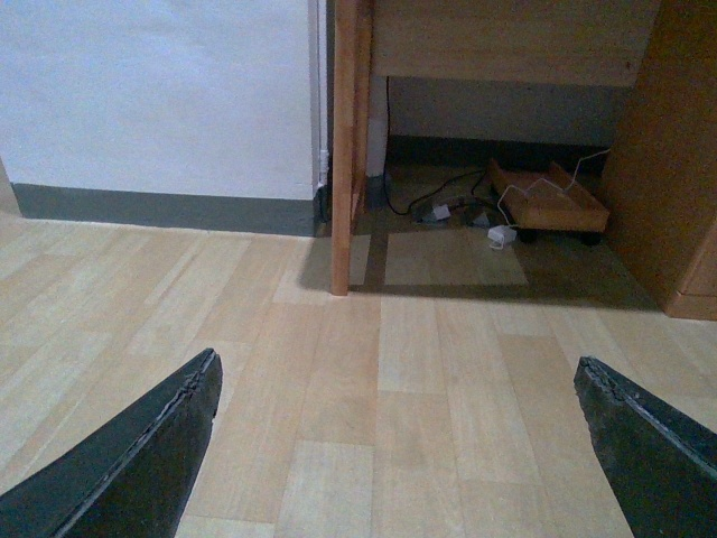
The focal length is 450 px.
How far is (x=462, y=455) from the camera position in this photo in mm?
670

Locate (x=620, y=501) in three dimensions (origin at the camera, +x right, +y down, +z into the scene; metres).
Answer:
(0.051, 0.044, 0.087)

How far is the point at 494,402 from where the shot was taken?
0.76 metres

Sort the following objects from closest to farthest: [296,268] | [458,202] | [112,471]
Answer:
[112,471], [296,268], [458,202]

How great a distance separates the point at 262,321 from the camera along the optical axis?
0.94 m

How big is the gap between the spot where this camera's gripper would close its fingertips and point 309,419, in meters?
0.66

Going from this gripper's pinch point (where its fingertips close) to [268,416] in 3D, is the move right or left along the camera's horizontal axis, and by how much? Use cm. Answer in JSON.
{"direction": "left", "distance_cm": 15.4}

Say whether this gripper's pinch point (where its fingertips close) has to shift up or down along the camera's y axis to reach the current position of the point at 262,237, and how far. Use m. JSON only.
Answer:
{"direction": "up", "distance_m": 0.130}

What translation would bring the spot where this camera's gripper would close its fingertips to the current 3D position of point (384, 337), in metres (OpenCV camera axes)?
(0.045, 0.105, 0.806)

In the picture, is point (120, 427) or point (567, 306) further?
point (567, 306)

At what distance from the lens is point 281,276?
1.10m

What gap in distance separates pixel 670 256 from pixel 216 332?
3.268 feet

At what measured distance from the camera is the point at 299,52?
37.20 inches

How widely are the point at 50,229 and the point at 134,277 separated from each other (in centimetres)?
35.3

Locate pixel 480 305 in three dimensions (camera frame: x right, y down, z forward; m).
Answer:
(0.278, 0.068, 1.018)

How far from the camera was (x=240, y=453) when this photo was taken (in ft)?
2.17

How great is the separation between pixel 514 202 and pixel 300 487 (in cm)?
102.8

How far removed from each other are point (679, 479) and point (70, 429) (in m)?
0.82

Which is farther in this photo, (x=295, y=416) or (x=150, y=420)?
(x=295, y=416)

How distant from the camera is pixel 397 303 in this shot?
1018mm

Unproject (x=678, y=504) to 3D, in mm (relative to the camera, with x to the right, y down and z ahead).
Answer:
(53, 38, 73)

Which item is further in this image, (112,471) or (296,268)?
(296,268)

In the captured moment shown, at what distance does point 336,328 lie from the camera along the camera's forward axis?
0.93m

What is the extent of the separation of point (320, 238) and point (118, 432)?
4.013 ft

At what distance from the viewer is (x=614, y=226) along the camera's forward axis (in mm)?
1250

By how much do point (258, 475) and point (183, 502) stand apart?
0.61 metres

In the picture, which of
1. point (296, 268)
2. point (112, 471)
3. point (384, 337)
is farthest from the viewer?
point (296, 268)
